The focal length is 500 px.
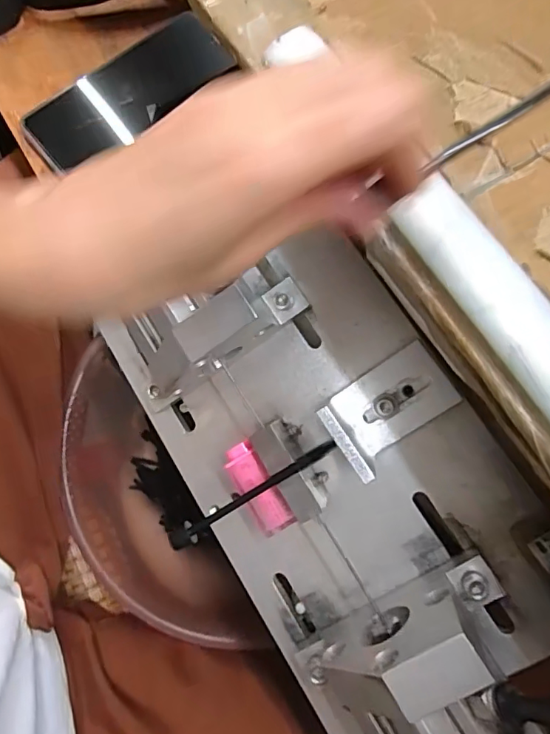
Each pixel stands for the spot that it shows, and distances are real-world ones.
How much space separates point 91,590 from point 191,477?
28.1cm

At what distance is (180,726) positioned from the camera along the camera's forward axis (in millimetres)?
436

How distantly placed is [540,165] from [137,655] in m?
0.485

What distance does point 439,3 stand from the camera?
0.735 feet

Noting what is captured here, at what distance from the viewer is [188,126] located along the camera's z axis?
0.125m

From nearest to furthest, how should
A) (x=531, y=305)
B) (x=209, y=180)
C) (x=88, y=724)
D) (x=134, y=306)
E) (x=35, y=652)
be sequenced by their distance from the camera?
1. (x=209, y=180)
2. (x=134, y=306)
3. (x=531, y=305)
4. (x=35, y=652)
5. (x=88, y=724)

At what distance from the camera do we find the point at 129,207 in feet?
0.438

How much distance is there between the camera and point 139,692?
1.481 ft

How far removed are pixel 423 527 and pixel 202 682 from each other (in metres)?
0.291

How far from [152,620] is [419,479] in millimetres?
314

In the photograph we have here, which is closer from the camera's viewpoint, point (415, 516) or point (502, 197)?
point (502, 197)

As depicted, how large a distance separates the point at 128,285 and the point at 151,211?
0.025m

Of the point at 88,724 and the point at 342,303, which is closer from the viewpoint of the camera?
the point at 342,303

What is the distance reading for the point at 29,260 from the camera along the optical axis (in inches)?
5.92

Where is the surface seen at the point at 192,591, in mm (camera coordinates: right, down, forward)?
(-90, 228, 544)

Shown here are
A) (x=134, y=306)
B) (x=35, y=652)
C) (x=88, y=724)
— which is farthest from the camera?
(x=88, y=724)

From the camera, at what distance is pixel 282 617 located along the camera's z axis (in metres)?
0.291

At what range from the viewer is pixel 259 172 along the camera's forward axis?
0.399 ft

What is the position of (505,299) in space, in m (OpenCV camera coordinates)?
(0.081, -0.026, 0.185)

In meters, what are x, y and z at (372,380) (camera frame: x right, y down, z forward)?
(0.050, 0.005, 0.277)

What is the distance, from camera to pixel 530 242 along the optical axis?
204 mm

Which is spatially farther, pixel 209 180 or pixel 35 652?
pixel 35 652

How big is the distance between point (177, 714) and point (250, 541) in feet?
0.796
